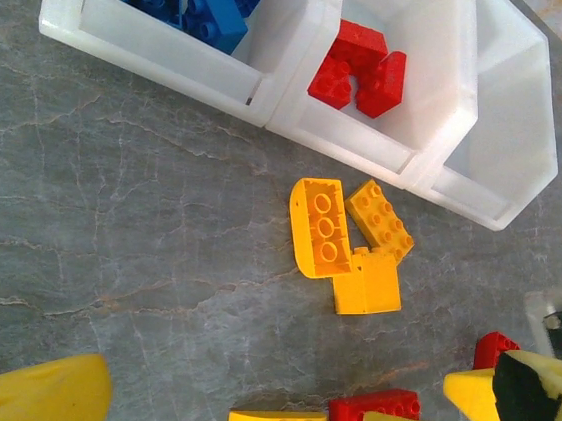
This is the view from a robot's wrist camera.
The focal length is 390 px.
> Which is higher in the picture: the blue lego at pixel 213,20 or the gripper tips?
the blue lego at pixel 213,20
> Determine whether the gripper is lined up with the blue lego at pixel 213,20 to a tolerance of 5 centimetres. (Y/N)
N
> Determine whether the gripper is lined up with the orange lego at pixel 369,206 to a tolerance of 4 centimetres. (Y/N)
N
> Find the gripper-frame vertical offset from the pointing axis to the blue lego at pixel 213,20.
up by 8.1 centimetres
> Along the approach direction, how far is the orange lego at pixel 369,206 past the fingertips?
20.6 centimetres
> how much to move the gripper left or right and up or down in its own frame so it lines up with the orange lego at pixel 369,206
right by 5.2 centimetres, then down by 4.3 centimetres
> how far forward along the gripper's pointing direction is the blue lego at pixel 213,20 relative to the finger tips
18.5 centimetres
